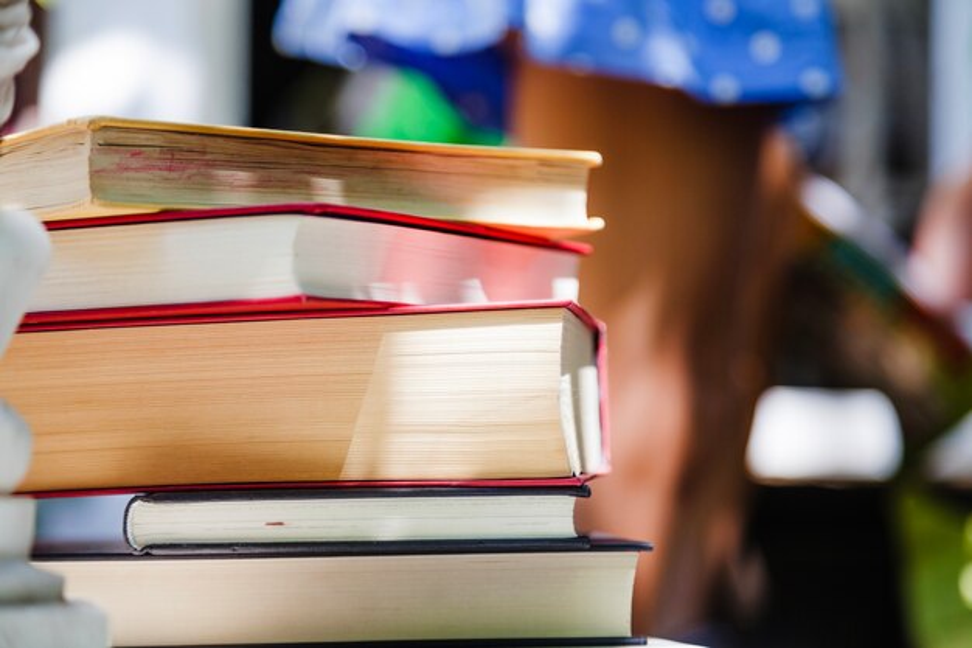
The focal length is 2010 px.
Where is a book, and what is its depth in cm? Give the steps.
Position in the image: (292, 261)
Endpoints: (50, 266), (586, 247)
Size in the image = √((586 − 50)² + (266 − 247)²) = 536 px
Real size ≈ 18.3 cm
Distance from the camera = focal length × real size ÷ size in the image = 2010 × 18.3 ÷ 536 = 68.6 cm
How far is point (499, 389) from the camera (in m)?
0.681
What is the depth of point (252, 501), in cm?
68.2
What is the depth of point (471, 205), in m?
0.725
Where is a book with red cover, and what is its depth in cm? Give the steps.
Position in the image: (312, 400)
Endpoints: (14, 404), (601, 390)
Size in the image = √((601 − 14)² + (404 − 390)²) = 587 px
Real size ≈ 20.2 cm
Distance from the camera = focal length × real size ÷ size in the image = 2010 × 20.2 ÷ 587 = 69.2 cm
